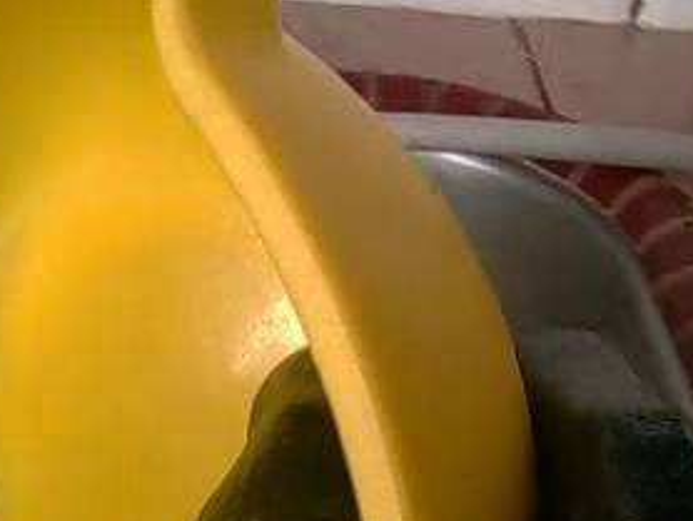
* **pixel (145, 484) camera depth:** 13.3cm
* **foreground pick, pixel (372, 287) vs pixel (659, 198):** pixel (372, 287)
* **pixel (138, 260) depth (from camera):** 12.9cm
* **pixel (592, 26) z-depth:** 37.1cm
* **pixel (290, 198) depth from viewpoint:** 5.8cm
